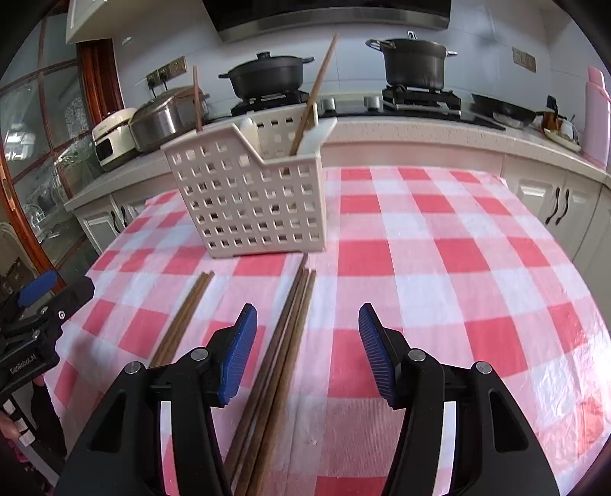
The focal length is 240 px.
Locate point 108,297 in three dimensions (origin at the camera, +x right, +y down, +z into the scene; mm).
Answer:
(-286, 65, 244)

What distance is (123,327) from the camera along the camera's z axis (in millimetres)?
202

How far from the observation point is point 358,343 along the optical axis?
167 millimetres

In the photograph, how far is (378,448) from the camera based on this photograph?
4.07 inches

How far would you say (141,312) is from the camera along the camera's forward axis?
21.7 cm

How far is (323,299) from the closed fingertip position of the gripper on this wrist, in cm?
7.8

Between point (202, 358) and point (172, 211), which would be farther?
point (172, 211)

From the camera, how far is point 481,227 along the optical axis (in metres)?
0.249

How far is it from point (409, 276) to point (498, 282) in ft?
0.332

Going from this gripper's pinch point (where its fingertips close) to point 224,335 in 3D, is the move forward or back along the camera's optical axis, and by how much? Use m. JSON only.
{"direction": "back", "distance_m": 0.036}

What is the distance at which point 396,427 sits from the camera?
0.367ft

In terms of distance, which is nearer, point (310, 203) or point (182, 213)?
point (310, 203)

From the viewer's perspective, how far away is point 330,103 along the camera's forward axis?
17.78 inches

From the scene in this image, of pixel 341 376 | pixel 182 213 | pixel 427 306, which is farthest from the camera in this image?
pixel 182 213

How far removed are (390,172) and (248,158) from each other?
307 mm

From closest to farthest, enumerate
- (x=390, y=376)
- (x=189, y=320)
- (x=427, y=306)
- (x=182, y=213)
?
1. (x=390, y=376)
2. (x=427, y=306)
3. (x=189, y=320)
4. (x=182, y=213)

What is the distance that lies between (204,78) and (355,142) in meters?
0.899

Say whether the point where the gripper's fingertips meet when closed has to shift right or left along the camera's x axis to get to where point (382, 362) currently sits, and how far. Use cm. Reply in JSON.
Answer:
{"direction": "right", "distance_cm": 2.8}

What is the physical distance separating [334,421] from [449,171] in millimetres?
474

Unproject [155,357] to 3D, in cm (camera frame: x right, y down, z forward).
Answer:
(-14.0, 9.7, 16.9)

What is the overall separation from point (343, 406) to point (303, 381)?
34mm

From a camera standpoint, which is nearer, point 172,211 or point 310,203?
point 310,203

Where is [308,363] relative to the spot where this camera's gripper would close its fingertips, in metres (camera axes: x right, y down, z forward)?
(0.000, 0.046, 0.031)

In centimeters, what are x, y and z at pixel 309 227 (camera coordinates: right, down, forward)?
(0.2, -2.5, 23.3)

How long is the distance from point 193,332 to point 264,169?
16.2cm

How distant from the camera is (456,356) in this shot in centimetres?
13.9

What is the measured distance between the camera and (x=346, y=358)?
160mm
